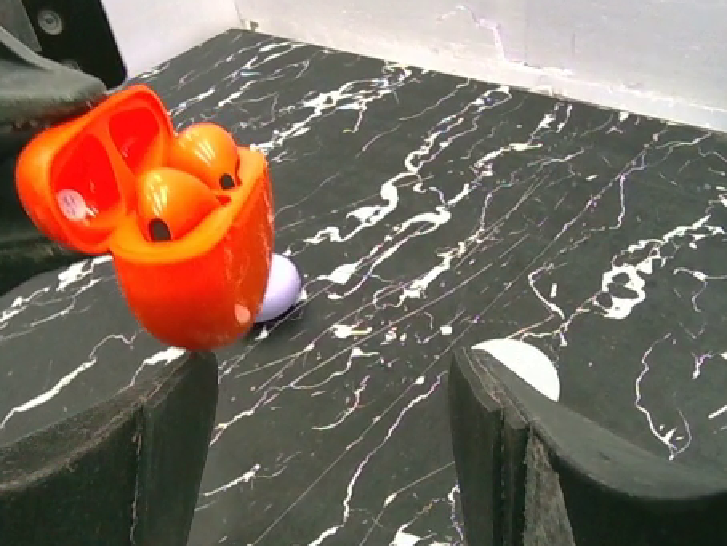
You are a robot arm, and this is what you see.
Input: What is the depth value of the tiny red earbud near 175,200, in centimeters? Return JSON.
Output: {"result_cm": 10.7}
Input: Does the tiny red earbud near 175,200 lie on the left-hand or right-hand side of the gripper? Return JSON.
Output: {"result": "left"}
